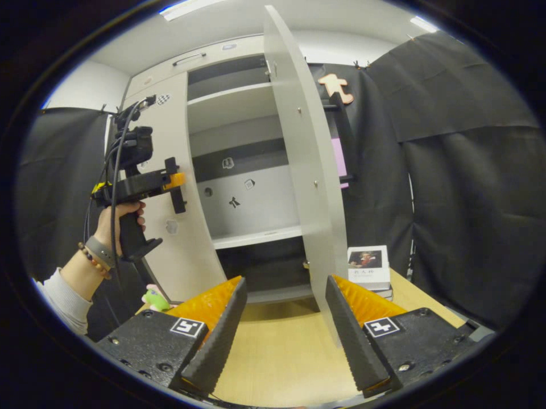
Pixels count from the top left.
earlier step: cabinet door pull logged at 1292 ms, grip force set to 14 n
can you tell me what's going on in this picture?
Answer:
a light-coloured cabinet stands with one door swung open, showing mostly empty shelves inside. a hand on the left is holding a black handheld gripper device near the cabinet, and the camera's own gripper jaws show at the bottom. black curtains hang on both sides of the space.
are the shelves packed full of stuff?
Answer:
no, the shelves look mostly empty.
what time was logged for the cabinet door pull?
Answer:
the cabinet door pull was logged at 1292 ms.
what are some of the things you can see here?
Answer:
there's a cabinet with an open door, a hand holding a black device, black curtains, a stack that looks like books, a small green and pink toy, and a pair of gripper jaws.
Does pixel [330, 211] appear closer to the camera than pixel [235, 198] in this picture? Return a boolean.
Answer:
True
